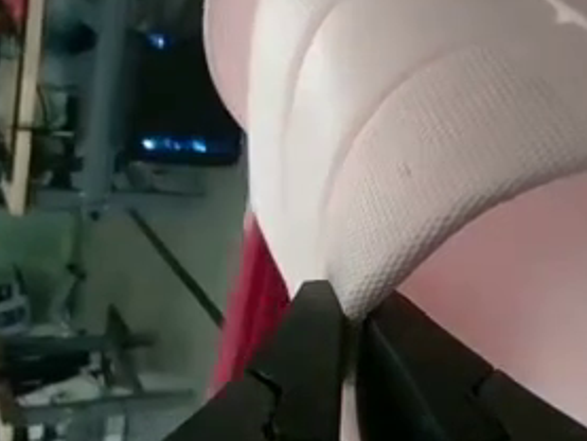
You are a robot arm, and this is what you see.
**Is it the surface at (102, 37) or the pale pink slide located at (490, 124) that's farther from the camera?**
The surface at (102, 37).

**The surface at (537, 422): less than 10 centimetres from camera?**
Yes.

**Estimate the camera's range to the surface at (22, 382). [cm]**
About 325.9 centimetres.

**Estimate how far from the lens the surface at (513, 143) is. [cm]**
About 8.7 centimetres.

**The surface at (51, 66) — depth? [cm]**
About 296.4 centimetres.

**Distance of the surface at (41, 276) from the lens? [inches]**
About 191.6 inches.

